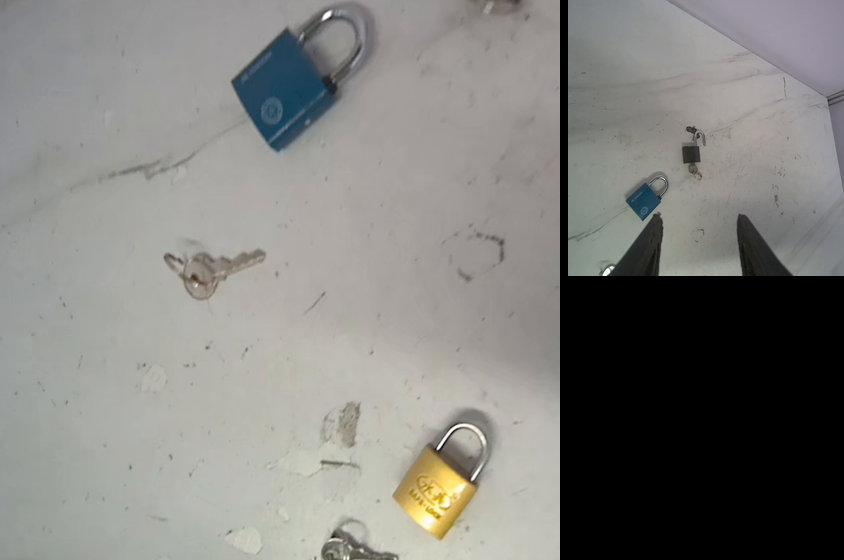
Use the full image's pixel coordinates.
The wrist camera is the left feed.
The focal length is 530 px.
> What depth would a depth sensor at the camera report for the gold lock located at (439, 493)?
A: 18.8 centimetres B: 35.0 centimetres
A
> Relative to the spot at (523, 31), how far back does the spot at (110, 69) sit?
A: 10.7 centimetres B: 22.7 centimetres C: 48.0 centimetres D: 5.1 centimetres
A
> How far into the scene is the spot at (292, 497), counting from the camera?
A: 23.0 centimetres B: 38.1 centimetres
A
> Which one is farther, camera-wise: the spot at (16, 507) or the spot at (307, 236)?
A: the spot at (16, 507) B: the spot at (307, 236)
A
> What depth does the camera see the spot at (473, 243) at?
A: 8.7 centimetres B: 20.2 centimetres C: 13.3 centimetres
B
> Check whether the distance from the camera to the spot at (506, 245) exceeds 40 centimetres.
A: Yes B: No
B
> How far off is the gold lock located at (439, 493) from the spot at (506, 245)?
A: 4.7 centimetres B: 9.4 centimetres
B
